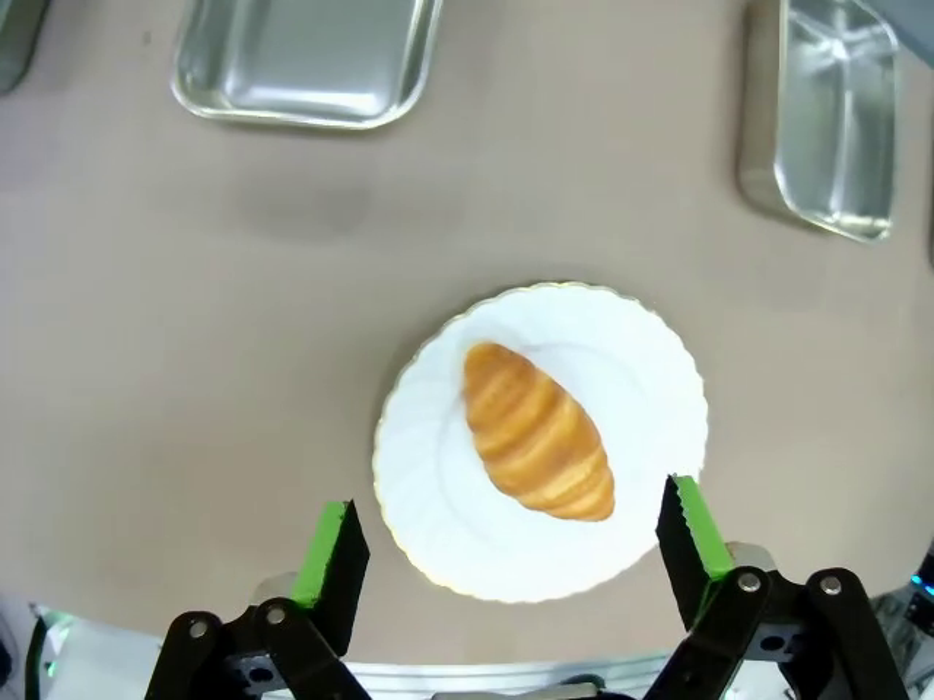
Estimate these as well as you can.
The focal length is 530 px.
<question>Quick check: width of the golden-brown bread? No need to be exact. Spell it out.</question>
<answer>Sixty-six millimetres</answer>
